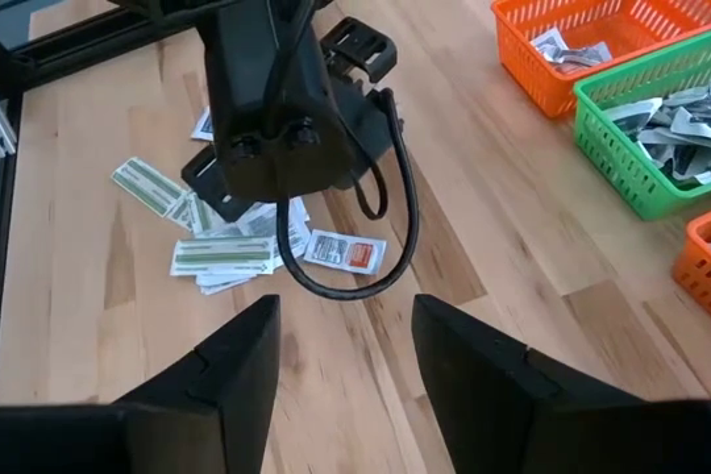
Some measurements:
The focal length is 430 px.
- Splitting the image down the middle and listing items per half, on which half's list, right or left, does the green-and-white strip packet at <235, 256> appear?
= left
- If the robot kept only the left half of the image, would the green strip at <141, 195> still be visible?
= yes
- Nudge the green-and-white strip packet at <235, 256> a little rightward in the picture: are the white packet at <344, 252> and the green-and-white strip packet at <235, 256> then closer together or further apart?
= closer together
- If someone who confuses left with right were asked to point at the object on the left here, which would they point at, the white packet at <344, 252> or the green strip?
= the white packet
